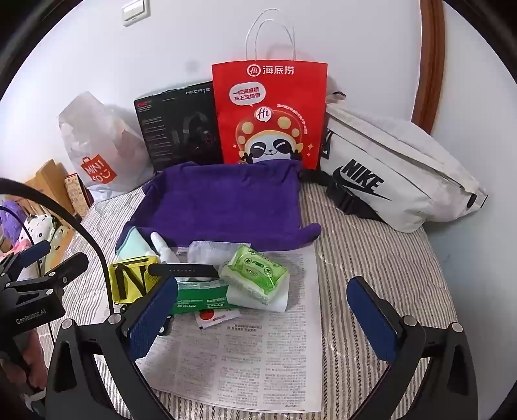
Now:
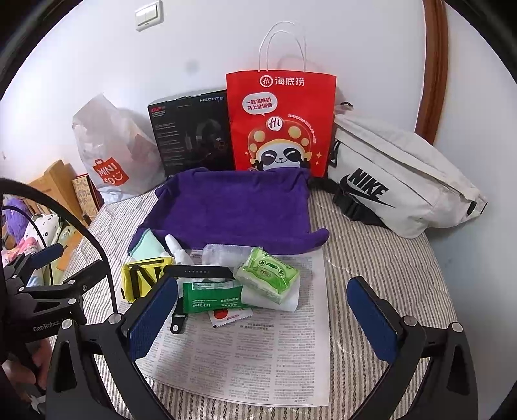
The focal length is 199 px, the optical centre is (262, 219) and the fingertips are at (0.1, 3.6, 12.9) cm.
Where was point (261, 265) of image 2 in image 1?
[246, 263]
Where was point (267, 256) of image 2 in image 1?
[253, 254]
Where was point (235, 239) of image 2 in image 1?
[223, 236]
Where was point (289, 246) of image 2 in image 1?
[278, 243]
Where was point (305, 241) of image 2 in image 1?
[296, 237]
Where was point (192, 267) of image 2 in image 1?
[177, 266]
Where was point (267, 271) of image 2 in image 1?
[253, 269]
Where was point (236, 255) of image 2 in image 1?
[222, 253]
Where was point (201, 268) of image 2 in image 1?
[186, 267]
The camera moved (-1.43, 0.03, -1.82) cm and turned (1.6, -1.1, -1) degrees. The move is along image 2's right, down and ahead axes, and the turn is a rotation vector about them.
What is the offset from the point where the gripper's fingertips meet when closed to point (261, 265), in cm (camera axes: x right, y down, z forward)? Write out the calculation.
Same point in image 1: (246, 263)
Lens distortion: small
With the camera's turn undone = (246, 263) rotated by (-1.6, 1.1, 1) degrees = (249, 269)
Shift in x = 249 - 261 = -12 px
Pixels from centre = 249 - 262 = -13 px
Depth = (focal length * move right - pixels from centre * move ahead) / shift = (199 * (-1.43) - (-13) * (-1.82)) / (-12) = (-284.57 - 23.66) / (-12) = -308.23 / (-12) = 25.7 cm
Right of the camera = (x - centre x) * depth / focal length = (261 - 262) * 25.7 / 199 = -0.1 cm
Down from the camera = (y - centre y) * depth / focal length = (265 - 219) * 25.7 / 199 = 5.9 cm
From the fingertips = (right, down, depth) - fingertips = (-0.1, 5.9, 25.7) - (0.1, 3.6, 12.9) = (-0.2, 2.3, 12.8) cm
Would closing now pinch that exact spot? no
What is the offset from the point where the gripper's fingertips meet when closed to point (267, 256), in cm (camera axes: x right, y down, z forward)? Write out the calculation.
Same point in image 1: (253, 254)
Lens distortion: small
With the camera's turn undone = (253, 254) rotated by (-1.6, 1.1, 1) degrees = (256, 260)
Shift in x = 256 - 267 = -11 px
Pixels from centre = 256 - 262 = -6 px
Depth = (focal length * move right - pixels from centre * move ahead) / shift = (199 * (-1.43) - (-6) * (-1.82)) / (-11) = (-284.57 - 10.92) / (-11) = -295.49 / (-11) = 26.9 cm
Right of the camera = (x - centre x) * depth / focal length = (267 - 262) * 26.9 / 199 = 0.7 cm
Down from the camera = (y - centre y) * depth / focal length = (256 - 219) * 26.9 / 199 = 5.0 cm
From the fingertips = (right, down, depth) - fingertips = (0.7, 5.0, 26.9) - (0.1, 3.6, 12.9) = (0.6, 1.4, 14.0) cm
Would closing now pinch that exact spot? no
